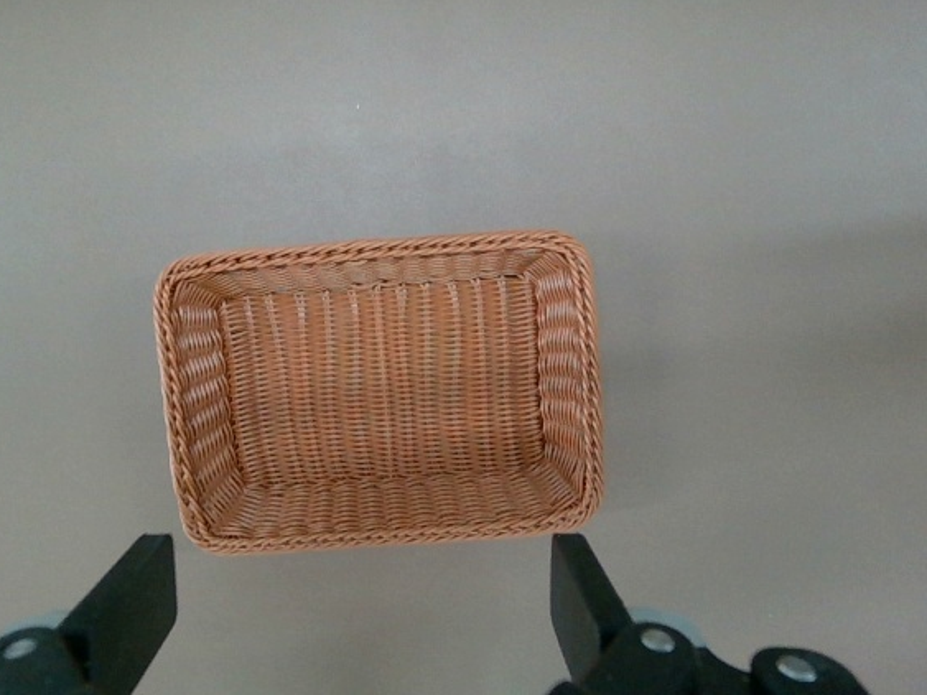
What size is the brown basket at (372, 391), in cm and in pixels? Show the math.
True size ≈ 33.6 cm
Edges: (166, 405), (596, 378)
Size in pixels = √((596 − 166)² + (405 − 378)²) = 431 px
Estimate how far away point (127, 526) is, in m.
0.58
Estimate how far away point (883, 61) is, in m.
0.54
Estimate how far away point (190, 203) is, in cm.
54.9
